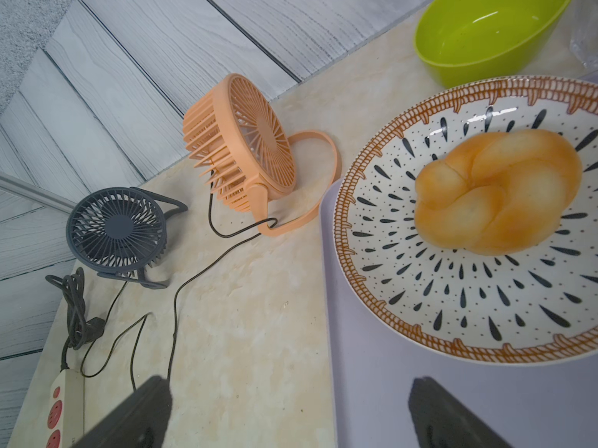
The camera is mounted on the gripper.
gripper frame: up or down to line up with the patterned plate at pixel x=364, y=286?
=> Move the gripper down.
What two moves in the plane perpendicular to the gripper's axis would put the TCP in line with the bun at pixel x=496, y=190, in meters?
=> Go 0.133 m to the right and 0.036 m up.
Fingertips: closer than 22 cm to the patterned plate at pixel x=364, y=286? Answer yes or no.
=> yes
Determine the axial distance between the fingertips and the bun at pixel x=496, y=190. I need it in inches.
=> Still 4.0 in.
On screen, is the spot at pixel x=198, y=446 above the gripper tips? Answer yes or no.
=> No.
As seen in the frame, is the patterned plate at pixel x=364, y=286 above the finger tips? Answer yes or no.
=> Yes.
